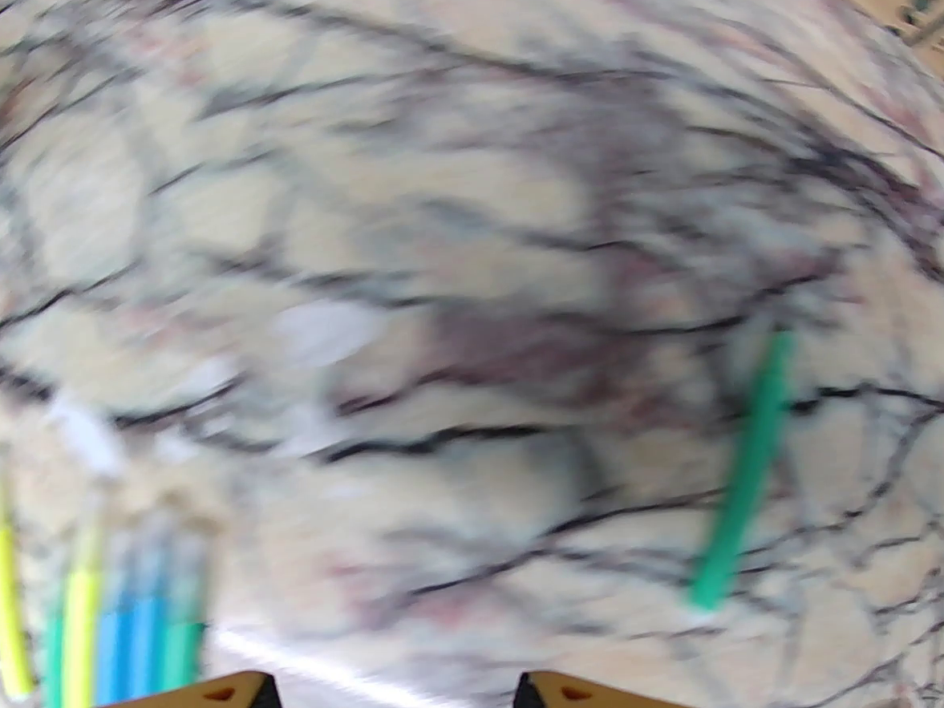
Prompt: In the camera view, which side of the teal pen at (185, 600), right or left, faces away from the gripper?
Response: Left.

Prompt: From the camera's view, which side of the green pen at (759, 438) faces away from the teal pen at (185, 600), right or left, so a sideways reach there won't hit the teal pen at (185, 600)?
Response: Right.

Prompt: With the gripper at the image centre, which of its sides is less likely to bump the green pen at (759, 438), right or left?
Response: Left.

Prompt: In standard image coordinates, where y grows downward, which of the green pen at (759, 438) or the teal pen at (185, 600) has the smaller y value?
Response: The green pen.

